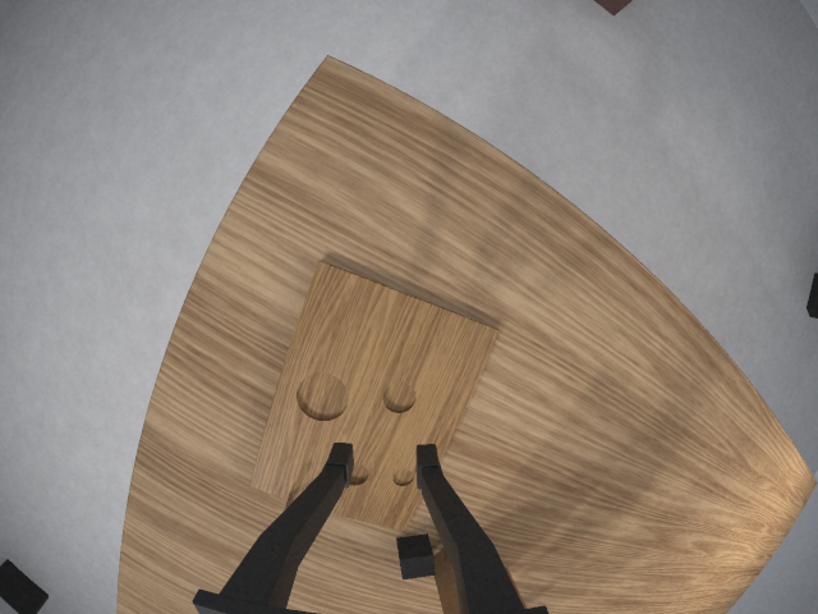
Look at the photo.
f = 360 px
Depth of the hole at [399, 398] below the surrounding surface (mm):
5
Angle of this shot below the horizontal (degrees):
80
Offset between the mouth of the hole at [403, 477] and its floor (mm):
3
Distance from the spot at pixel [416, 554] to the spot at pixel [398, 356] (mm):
178
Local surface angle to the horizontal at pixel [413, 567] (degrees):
0
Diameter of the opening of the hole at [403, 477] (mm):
17
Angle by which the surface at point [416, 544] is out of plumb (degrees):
0
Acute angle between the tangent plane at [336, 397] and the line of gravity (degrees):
90
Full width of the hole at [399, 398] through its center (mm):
24
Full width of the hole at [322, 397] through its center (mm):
38
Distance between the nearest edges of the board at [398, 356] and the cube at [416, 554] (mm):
15
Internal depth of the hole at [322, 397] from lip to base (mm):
4
